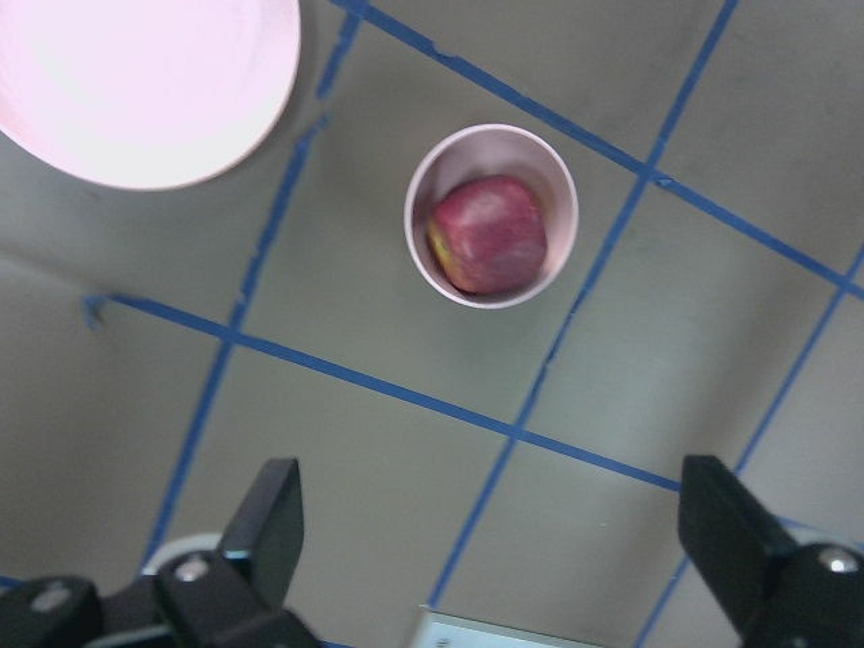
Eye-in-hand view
> The apple: how wide?
A: 7.6 cm
B: 15.7 cm
C: 32.3 cm
D: 3.7 cm
A
> With the gripper opened to 30 cm, will the bowl @ 488,149 fit between the fingers?
A: Yes
B: No
A
